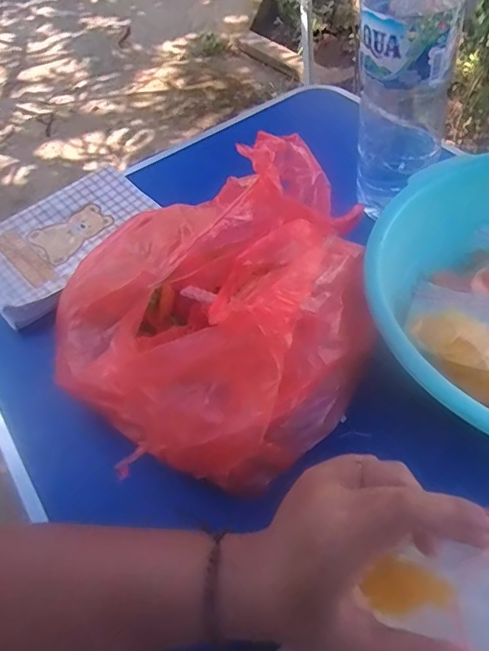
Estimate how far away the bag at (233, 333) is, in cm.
40.1
